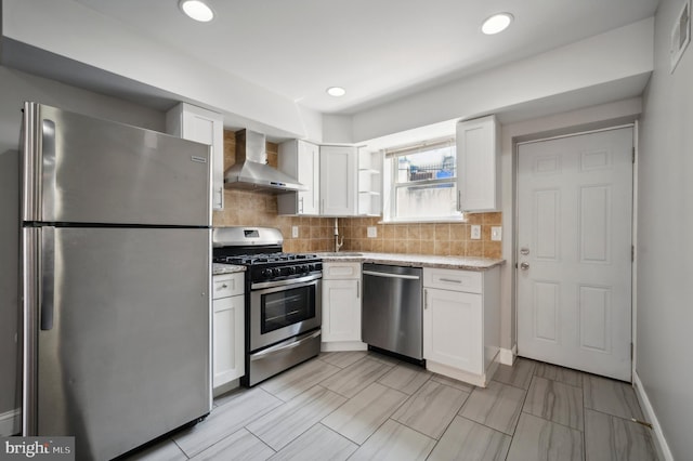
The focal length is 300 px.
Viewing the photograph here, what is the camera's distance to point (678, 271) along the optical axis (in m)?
1.35

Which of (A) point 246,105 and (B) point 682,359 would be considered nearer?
(B) point 682,359

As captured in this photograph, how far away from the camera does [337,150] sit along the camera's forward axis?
10.9ft

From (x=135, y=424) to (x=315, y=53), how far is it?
2513mm

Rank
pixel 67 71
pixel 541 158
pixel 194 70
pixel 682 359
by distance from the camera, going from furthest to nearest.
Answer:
pixel 541 158
pixel 194 70
pixel 67 71
pixel 682 359

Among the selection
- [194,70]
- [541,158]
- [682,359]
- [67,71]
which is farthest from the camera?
[541,158]

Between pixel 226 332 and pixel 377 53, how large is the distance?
2278mm

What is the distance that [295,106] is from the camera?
295cm

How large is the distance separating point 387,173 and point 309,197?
40.5 inches

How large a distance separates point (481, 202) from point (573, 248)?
83 centimetres

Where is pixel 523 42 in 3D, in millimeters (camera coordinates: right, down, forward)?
(1189, -1261, 1993)

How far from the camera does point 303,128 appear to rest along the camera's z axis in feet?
9.93

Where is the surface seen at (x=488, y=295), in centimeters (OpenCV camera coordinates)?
(112, 52, 234)

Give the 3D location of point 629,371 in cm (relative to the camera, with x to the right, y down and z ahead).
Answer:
(216, 108, 226)

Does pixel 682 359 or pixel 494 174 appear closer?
pixel 682 359

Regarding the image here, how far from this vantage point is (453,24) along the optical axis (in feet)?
6.00

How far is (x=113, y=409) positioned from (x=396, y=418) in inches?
60.9

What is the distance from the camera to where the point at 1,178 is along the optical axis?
1.74 meters

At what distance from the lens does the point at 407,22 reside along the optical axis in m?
1.82

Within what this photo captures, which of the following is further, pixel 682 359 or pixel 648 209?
pixel 648 209

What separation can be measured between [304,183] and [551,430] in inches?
108

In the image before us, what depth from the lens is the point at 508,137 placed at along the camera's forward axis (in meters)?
2.64

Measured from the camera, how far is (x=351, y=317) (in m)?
2.85
